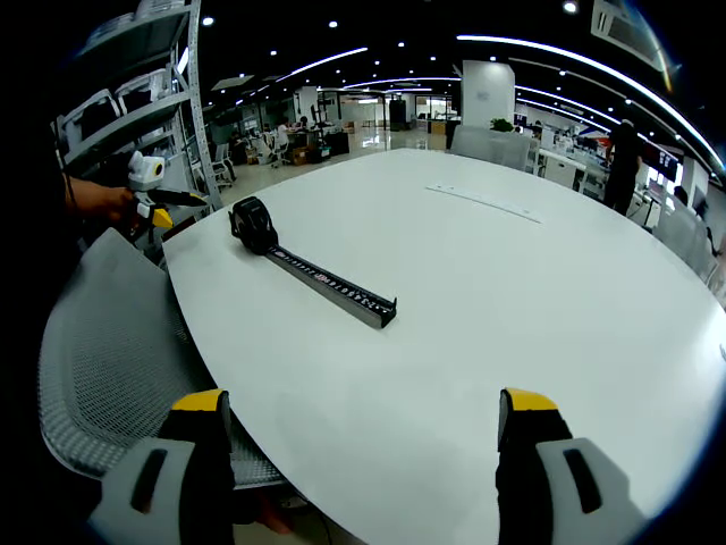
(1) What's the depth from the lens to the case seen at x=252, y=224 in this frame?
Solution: 0.339 m
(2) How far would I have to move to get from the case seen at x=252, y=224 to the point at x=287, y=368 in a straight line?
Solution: 0.239 m
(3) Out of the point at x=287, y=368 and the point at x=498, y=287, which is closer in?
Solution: the point at x=287, y=368
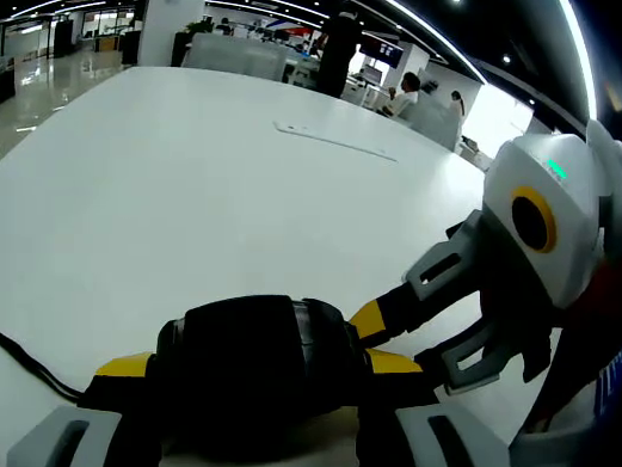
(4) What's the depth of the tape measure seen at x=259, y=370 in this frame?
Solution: 0.067 m
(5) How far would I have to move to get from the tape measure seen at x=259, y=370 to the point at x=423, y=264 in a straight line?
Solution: 0.119 m
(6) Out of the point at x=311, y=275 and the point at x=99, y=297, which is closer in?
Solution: the point at x=99, y=297
